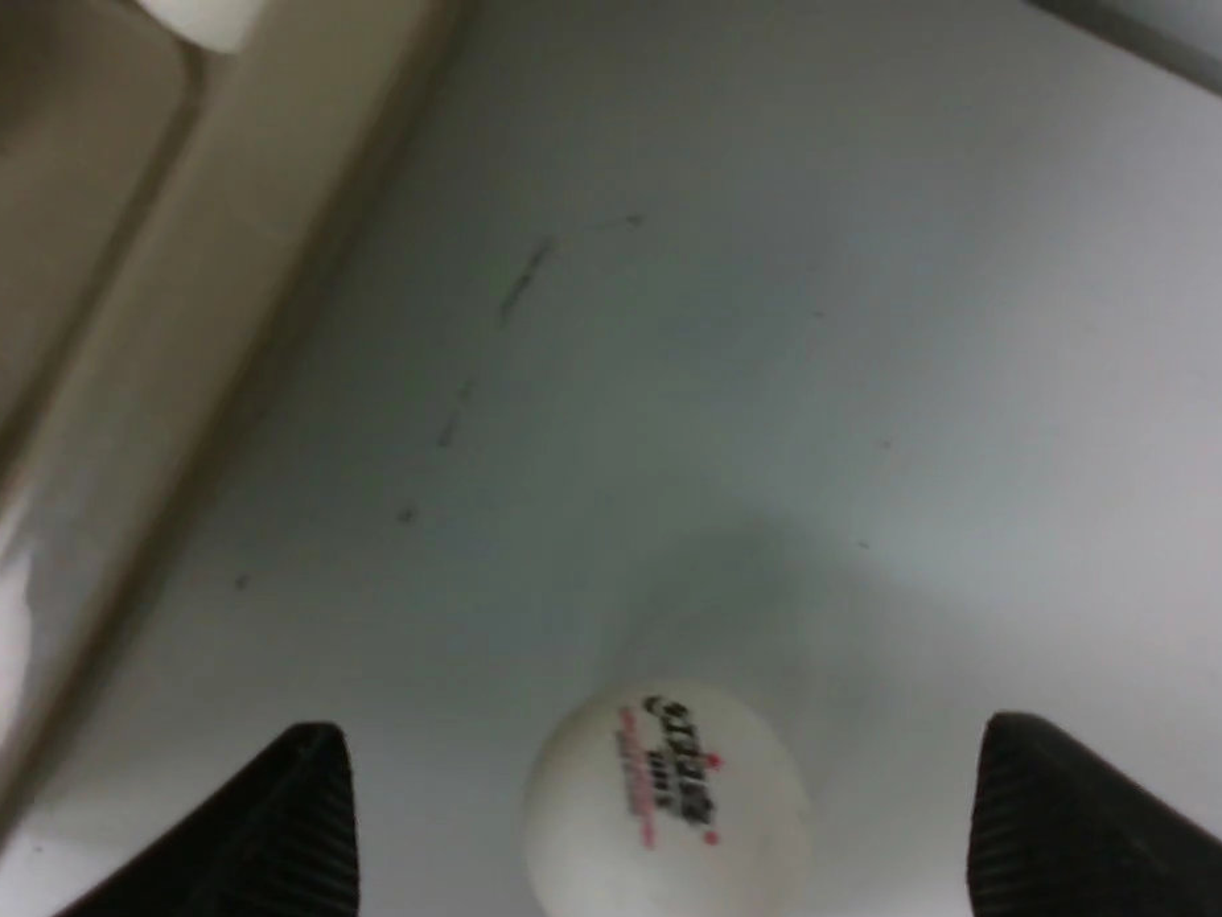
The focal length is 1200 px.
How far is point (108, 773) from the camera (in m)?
0.20
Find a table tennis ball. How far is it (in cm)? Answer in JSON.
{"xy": [667, 810], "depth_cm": 14.8}
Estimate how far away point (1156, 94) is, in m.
0.18
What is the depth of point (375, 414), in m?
0.19
